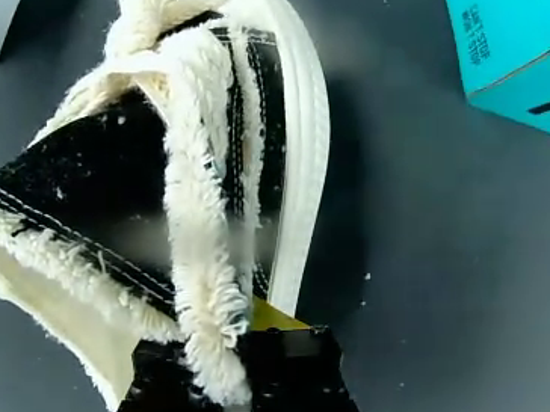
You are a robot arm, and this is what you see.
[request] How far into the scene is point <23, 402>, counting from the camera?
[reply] 16.8 centimeters, roughly.
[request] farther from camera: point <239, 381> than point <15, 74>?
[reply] No
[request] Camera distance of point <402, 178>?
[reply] Its depth is about 19.5 centimeters.
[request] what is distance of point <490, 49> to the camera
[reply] Around 16.1 centimeters.
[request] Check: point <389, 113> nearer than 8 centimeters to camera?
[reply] No
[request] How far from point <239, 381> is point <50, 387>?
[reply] I get 21.0 centimeters.
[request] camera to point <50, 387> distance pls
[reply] It's roughly 17.1 centimeters from the lens.
